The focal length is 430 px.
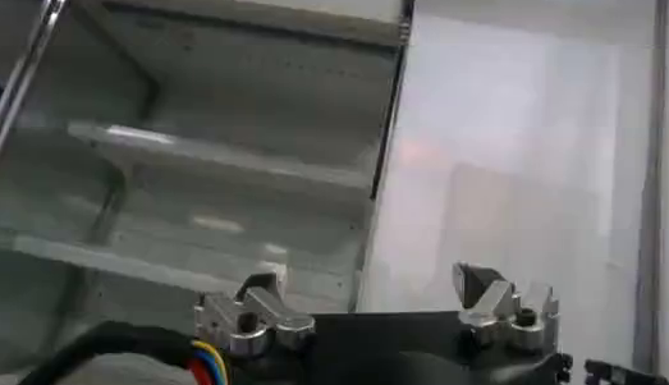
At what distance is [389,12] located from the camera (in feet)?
3.459

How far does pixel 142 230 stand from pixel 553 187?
159.2 cm

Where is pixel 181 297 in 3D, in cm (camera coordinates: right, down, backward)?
(-51.1, 35.0, -145.5)

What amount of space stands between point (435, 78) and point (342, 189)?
877 millimetres

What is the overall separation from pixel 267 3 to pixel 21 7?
87.7 cm

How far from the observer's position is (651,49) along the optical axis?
1774mm

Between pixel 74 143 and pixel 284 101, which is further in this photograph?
pixel 284 101

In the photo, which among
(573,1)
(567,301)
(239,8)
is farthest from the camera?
(573,1)

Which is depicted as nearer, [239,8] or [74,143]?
[239,8]

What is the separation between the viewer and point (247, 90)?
5.282 ft

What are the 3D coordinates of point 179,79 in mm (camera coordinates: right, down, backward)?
(-590, -431, -1656)

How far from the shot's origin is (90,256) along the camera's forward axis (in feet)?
3.746

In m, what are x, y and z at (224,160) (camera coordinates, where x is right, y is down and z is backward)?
(-0.310, -0.091, -1.224)

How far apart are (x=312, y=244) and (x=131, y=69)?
2.935ft

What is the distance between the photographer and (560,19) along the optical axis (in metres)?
1.847

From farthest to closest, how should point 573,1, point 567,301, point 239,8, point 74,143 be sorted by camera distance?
point 573,1 > point 567,301 > point 74,143 > point 239,8

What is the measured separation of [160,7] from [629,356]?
79.08 inches

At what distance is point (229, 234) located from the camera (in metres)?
1.522

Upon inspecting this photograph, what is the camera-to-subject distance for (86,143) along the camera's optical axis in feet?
4.492

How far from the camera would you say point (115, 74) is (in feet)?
4.816

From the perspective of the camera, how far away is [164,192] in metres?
1.579

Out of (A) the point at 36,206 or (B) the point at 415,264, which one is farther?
(B) the point at 415,264

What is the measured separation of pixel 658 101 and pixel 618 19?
42.2cm
